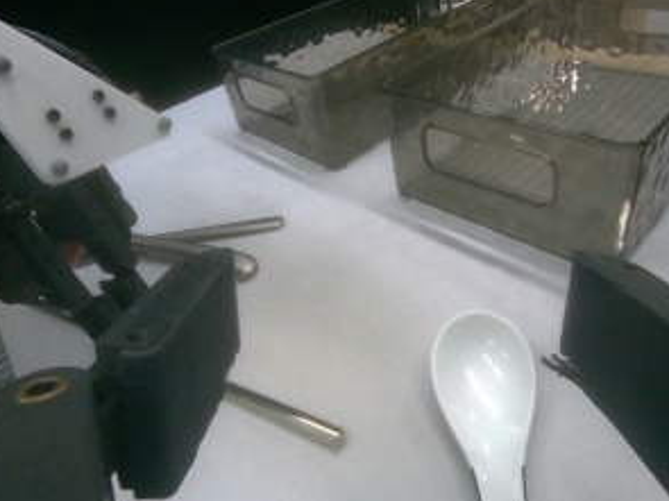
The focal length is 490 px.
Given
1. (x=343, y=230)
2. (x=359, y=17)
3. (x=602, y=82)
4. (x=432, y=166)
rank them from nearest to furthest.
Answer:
(x=432, y=166), (x=343, y=230), (x=602, y=82), (x=359, y=17)

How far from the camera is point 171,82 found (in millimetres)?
1032

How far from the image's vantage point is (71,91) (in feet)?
0.626

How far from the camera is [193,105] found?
1.800 feet

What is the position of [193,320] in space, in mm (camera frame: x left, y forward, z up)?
(21, 74, -10)

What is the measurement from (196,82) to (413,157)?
34.92 inches

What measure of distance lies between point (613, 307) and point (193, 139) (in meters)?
0.451

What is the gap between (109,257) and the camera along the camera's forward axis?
0.830ft

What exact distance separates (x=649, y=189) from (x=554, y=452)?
0.133 meters

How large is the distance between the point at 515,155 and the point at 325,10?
1.019 feet

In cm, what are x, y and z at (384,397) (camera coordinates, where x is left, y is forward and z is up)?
(-2.3, 22.1, -6.6)

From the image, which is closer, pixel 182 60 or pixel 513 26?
pixel 513 26

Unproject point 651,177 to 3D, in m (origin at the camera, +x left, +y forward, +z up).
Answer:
(-0.149, 0.223, 0.034)

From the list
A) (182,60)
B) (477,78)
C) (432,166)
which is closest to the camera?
(432,166)

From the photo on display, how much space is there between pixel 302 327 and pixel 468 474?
11.2 centimetres

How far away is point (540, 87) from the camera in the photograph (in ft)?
1.362

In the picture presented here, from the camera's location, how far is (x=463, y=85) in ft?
1.143

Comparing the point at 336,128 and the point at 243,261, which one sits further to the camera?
the point at 336,128

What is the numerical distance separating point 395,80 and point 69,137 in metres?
0.188

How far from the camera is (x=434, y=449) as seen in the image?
7.79 inches

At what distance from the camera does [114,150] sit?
8.04 inches

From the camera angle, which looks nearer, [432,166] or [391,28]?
[432,166]

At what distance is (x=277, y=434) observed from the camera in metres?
0.219
